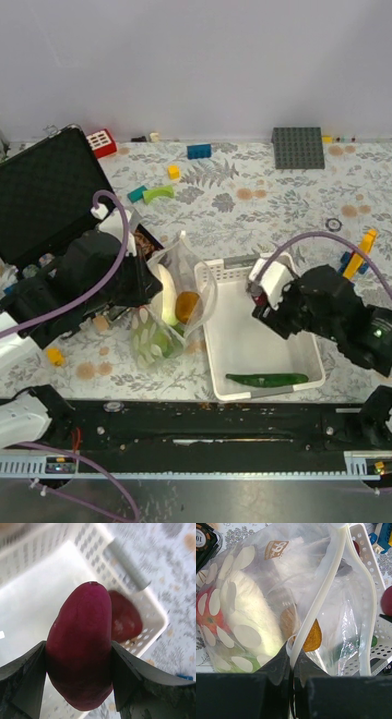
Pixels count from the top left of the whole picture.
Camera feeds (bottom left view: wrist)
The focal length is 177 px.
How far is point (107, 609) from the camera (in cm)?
11.0
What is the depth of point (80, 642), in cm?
10.7
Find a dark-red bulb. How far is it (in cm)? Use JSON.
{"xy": [125, 621], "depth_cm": 24.9}
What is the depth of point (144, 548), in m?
0.355
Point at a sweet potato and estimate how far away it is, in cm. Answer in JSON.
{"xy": [84, 645], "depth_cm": 10.7}
